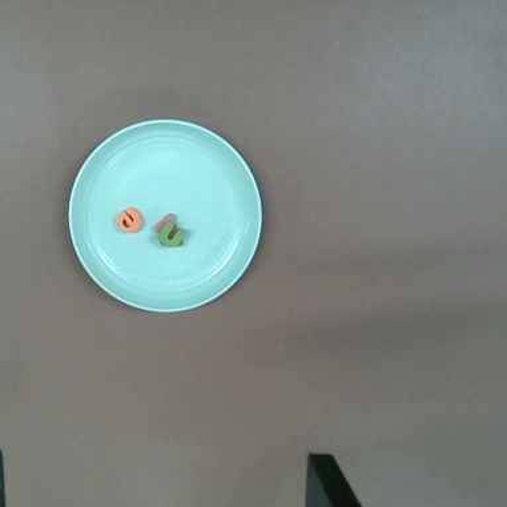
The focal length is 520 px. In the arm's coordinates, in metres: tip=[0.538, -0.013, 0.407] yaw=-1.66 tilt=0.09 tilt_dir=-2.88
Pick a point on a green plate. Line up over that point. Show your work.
Green plate: at (204, 194)
Going straight down, the gripper lands at: (167, 257)
Offset right in the picture: about 0.039 m
Offset up in the picture: about 0.066 m
Picture right, in the arm's axes = (cos(yaw), sin(yaw)) = (cos(-1.66), sin(-1.66)) = (-0.089, -0.996)
Picture up, in the arm's axes = (-sin(yaw), cos(yaw)) = (0.996, -0.089)
Move = offset right * picture right + offset up * picture up = 0.039 * (-0.089, -0.996) + 0.066 * (0.996, -0.089) = (0.062, -0.045) m
New position = tip + move = (0.538, -0.013) + (0.062, -0.045) = (0.600, -0.058) m
Distance to move = sqrt(0.062^2 + (-0.045)^2) = 0.077 m
Lined up to begin with (within 0.02 m)? 0.077 >= 0.02, so no
